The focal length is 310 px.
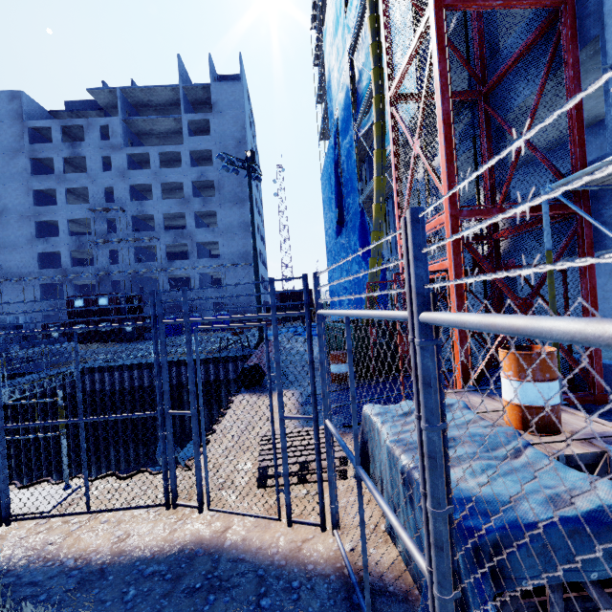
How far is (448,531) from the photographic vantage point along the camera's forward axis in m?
1.16

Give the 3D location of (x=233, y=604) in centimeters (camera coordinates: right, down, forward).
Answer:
(-59, 245, 251)

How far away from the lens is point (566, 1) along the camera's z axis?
5.84 metres

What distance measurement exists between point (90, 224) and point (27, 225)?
676 centimetres

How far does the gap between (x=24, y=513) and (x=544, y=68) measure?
1162 centimetres

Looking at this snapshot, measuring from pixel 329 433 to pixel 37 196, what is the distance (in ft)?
176

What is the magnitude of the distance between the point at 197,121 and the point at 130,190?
12.9 m

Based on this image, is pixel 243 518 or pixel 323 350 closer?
pixel 323 350

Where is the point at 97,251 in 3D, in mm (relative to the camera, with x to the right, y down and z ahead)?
(-26864, -6947, 39344)

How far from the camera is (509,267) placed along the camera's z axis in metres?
6.08

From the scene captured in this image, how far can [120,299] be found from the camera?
32.7 meters

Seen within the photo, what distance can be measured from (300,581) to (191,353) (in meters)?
2.50

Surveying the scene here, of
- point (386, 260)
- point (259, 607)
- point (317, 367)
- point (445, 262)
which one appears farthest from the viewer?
point (386, 260)

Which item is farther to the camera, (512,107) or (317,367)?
(317,367)

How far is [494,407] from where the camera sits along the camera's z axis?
4.09 m

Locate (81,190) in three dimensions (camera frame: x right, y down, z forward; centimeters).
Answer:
(-3043, -1564, 4153)

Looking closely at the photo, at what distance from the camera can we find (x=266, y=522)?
3.46 m

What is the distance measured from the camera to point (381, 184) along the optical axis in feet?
36.7

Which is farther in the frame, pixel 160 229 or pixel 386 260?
pixel 160 229

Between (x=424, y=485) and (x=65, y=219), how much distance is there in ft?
166

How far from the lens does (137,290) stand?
3969cm

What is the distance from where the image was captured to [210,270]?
40031 mm

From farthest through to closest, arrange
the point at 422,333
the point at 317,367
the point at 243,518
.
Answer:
the point at 317,367
the point at 243,518
the point at 422,333
